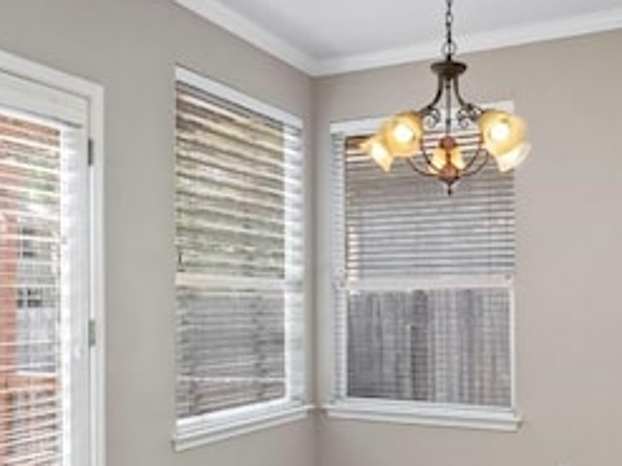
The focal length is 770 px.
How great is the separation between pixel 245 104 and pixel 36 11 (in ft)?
4.69

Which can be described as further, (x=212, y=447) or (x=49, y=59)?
(x=212, y=447)

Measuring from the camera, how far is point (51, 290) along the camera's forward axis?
3225 mm

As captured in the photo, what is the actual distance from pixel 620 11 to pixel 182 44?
231 cm

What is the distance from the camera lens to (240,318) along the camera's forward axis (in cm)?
443

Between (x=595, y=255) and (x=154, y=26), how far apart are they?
258cm

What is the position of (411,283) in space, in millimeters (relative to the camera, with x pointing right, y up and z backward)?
(632, -322, -4727)

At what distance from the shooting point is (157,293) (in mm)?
3767

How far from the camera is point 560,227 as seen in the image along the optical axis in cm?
431

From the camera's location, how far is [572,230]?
427 cm

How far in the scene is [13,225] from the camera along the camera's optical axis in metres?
3.09

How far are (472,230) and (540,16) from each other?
1.23 metres

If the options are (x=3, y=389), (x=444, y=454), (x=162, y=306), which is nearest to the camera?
(x=3, y=389)

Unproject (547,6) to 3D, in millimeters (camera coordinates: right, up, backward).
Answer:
(1268, 1185, -4180)

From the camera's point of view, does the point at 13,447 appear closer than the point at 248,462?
Yes

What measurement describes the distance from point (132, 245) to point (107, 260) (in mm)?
177

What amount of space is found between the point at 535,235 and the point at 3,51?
9.29 ft

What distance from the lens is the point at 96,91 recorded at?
11.5 feet

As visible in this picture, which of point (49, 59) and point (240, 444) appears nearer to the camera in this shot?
point (49, 59)

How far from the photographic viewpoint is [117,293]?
11.6 feet

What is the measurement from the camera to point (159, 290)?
3.78 m

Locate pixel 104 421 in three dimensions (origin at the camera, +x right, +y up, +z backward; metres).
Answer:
(-0.90, -0.84, -3.39)

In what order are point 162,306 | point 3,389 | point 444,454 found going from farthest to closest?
point 444,454, point 162,306, point 3,389
